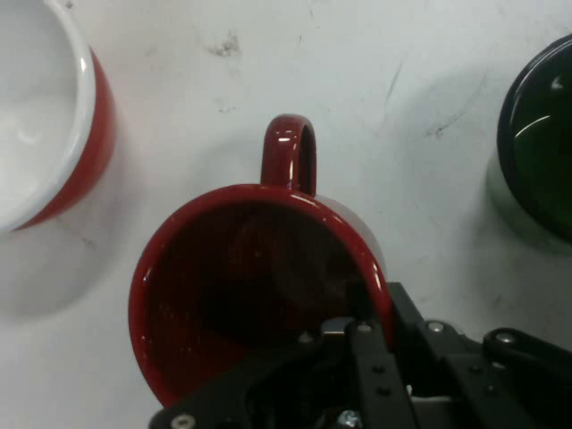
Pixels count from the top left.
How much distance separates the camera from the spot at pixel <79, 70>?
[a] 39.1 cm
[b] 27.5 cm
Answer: [b]
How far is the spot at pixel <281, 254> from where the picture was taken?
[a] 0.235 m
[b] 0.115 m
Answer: [a]
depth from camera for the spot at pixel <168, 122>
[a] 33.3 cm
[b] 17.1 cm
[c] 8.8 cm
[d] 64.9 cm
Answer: [a]
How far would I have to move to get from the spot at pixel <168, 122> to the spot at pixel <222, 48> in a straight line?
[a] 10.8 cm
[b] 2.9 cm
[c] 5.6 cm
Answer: [c]
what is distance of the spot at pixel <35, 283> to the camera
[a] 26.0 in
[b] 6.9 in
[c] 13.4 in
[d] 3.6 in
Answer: [c]
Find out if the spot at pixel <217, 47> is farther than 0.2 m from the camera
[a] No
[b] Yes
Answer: [b]
